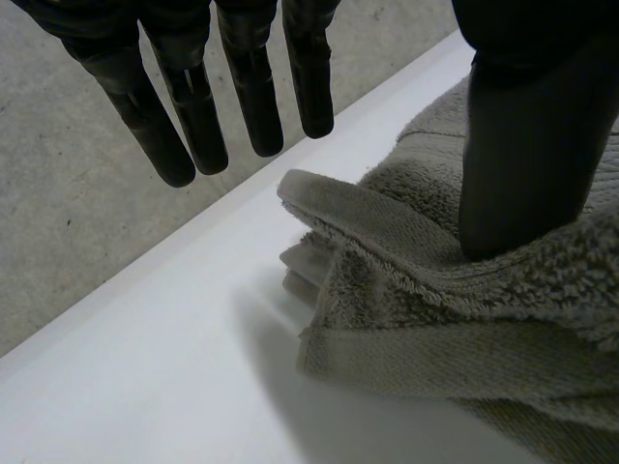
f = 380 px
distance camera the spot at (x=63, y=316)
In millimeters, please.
It's 527 millimeters away.

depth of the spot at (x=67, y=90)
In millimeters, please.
Around 515 millimeters.

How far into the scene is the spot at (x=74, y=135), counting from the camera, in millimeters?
About 528 millimeters from the camera.

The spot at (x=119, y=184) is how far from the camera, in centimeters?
Its depth is about 56.0 centimeters.

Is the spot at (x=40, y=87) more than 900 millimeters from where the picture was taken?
Nope

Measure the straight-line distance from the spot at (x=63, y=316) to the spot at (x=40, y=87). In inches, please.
roughly 12.3 inches

